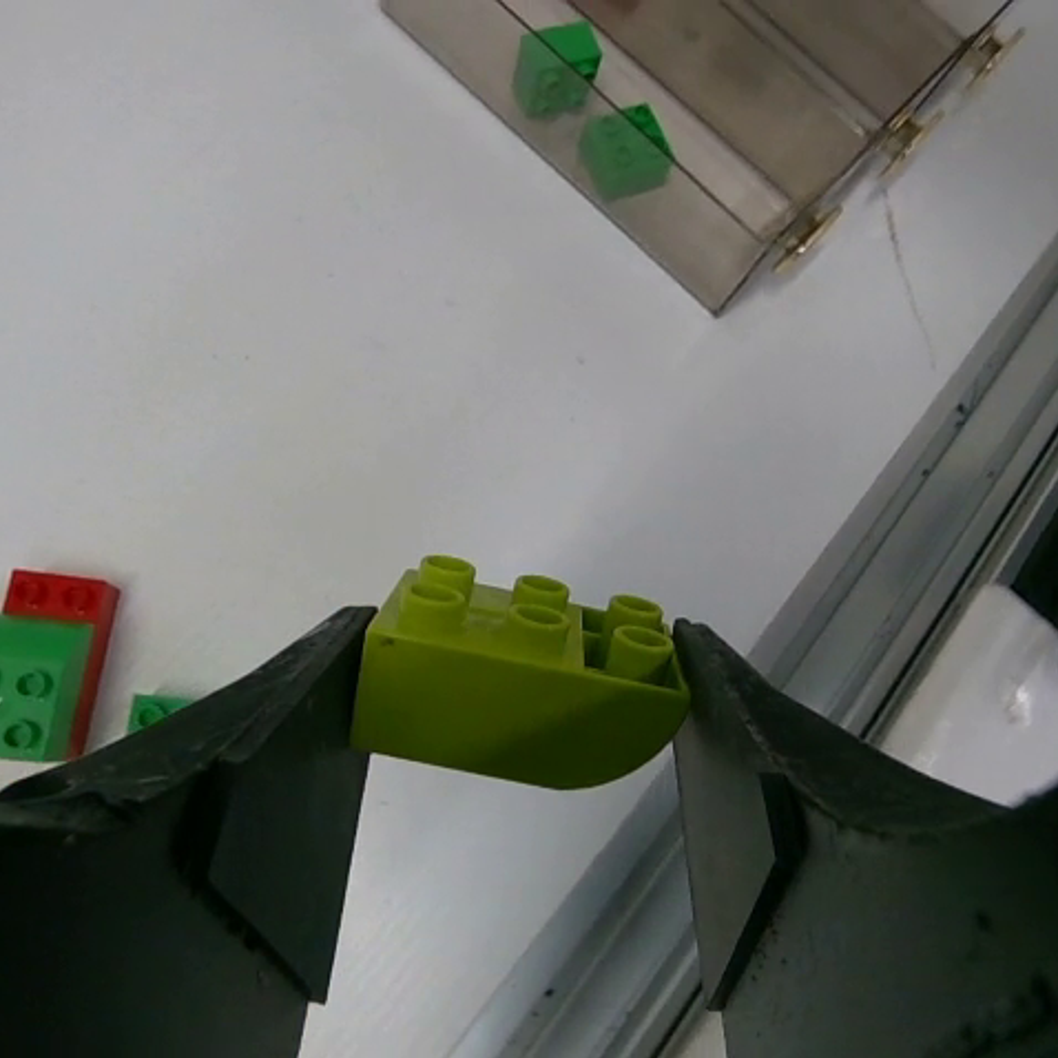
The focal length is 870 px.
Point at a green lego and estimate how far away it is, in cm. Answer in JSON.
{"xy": [23, 665], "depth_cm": 27.7}
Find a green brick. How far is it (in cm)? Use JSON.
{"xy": [561, 56], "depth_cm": 34.8}
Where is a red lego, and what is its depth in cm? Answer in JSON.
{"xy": [43, 596], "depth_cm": 30.0}
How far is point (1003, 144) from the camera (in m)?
0.465
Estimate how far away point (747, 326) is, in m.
0.405
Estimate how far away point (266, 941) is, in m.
0.092
